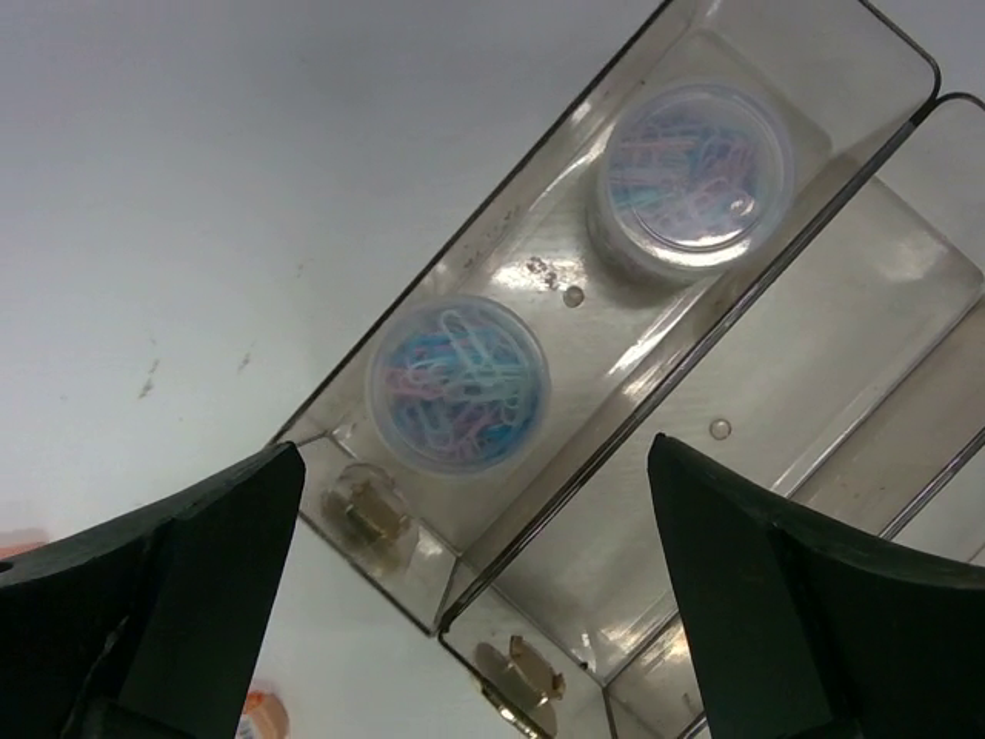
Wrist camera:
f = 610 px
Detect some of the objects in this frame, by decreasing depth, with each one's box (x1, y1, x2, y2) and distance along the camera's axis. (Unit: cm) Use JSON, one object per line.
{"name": "round paper clip container", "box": [589, 83, 794, 280], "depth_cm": 19.2}
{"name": "round paper clip container", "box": [366, 296, 551, 474], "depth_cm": 19.2}
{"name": "clear plastic drawer", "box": [277, 0, 939, 631], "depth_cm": 19.2}

